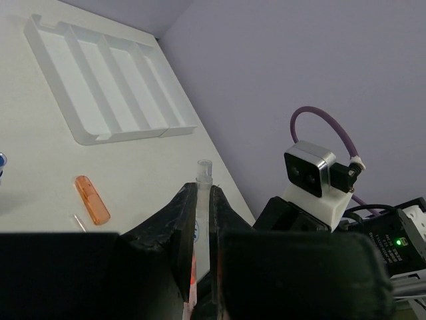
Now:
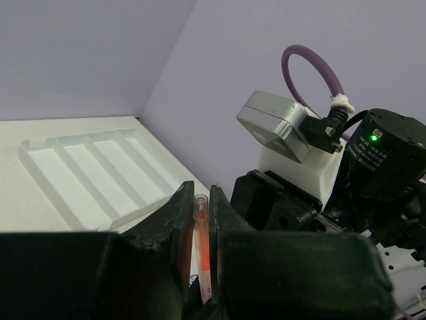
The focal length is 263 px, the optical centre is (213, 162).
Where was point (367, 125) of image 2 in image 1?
moved
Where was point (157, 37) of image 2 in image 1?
out of view
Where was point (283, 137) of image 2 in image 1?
moved
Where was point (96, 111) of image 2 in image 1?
[117, 13]
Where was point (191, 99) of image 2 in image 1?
[221, 36]
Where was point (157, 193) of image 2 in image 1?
[161, 122]
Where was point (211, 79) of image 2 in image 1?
[249, 21]
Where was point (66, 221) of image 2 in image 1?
[65, 117]
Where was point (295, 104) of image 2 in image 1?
moved
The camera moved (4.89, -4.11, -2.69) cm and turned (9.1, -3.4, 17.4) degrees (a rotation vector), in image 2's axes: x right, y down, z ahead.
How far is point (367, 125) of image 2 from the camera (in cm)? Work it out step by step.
In image 1: it moved, so can't triangulate
Depth by eye ~ 18.7 cm
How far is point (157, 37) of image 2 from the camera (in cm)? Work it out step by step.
In image 1: out of view, so can't triangulate
Depth by eye ~ 79.1 cm
